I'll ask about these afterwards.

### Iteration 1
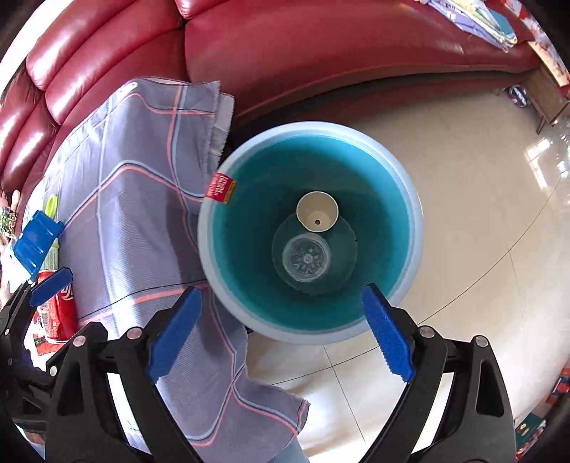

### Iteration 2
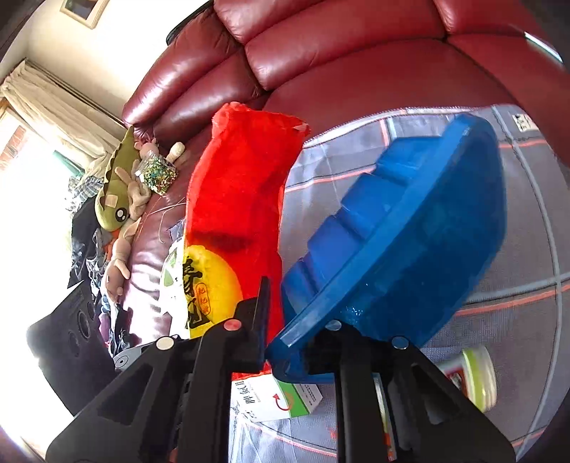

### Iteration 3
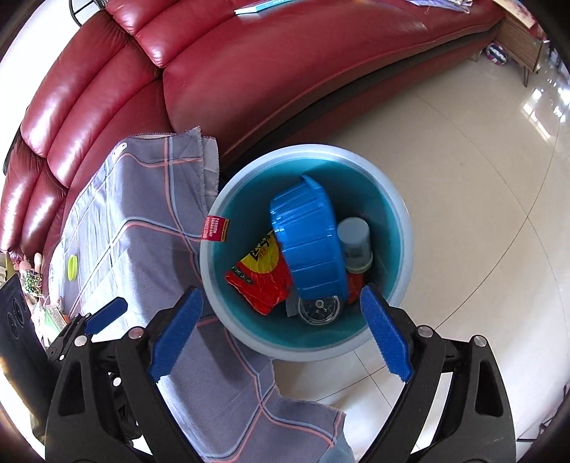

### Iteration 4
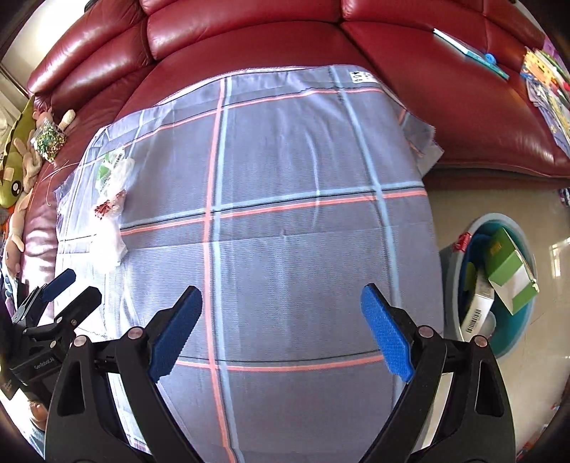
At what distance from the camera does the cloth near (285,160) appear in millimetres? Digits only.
227
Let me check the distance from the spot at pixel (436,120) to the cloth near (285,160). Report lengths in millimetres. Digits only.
336
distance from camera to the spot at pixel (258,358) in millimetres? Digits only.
174
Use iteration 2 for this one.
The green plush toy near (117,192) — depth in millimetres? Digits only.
797
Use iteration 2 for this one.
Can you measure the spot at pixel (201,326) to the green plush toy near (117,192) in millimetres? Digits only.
998
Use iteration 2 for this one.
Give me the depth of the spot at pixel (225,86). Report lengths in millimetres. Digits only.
723
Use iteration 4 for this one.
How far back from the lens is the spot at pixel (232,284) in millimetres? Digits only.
197
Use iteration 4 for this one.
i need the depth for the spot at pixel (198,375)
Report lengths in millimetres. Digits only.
175
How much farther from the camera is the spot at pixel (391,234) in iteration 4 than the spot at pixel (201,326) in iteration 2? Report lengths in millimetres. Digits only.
60
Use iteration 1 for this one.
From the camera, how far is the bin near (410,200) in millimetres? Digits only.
193
